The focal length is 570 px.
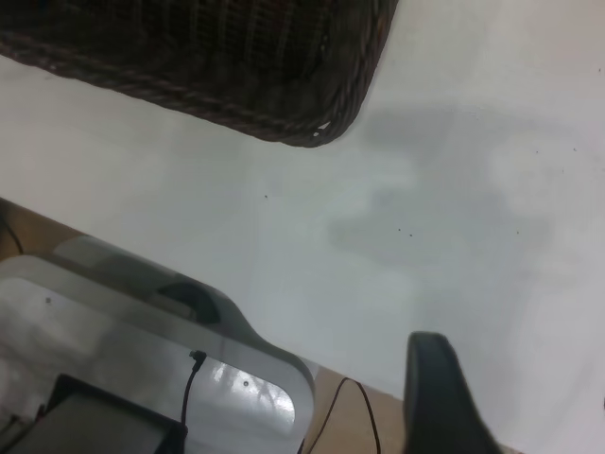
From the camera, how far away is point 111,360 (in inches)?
32.03

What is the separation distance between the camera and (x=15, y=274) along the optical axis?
82.0cm

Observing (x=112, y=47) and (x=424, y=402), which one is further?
(x=112, y=47)

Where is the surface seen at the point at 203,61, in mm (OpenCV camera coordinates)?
(-66, -119, 405)

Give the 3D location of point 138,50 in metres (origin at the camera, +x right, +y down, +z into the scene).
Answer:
(-0.104, -0.119, 0.381)

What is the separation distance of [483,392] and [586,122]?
0.218m

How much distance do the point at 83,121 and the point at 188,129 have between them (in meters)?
0.084

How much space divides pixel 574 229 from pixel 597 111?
8.7 centimetres

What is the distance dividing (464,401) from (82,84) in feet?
1.413

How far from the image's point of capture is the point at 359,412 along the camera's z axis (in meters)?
1.145

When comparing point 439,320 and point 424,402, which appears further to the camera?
point 439,320

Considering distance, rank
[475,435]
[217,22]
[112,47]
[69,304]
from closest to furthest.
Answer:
[475,435] → [112,47] → [217,22] → [69,304]

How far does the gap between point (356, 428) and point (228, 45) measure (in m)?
0.920

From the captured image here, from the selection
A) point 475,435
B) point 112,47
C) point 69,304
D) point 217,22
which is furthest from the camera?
point 69,304

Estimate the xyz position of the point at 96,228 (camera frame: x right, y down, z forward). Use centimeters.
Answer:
(-16.3, -0.3, 47.0)

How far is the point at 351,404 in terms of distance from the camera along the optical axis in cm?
114.0

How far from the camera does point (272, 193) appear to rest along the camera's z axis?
0.450 m

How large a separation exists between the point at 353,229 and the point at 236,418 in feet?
1.527

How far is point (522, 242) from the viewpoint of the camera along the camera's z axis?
1.430ft

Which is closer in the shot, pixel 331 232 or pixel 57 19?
pixel 57 19

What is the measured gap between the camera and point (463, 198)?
435mm

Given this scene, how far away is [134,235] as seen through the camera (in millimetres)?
467

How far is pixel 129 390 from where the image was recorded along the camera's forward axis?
814mm
